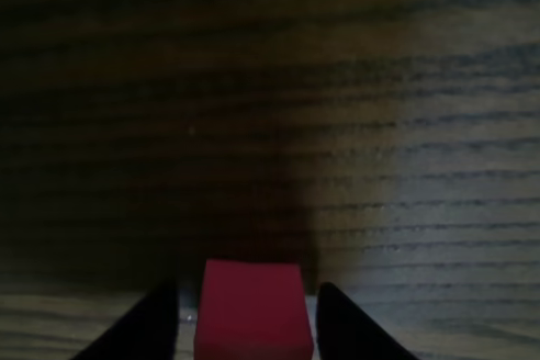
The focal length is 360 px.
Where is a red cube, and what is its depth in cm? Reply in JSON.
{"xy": [254, 329], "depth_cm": 7.6}
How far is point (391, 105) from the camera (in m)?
0.080
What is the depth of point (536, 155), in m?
0.085
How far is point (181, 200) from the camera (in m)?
0.090
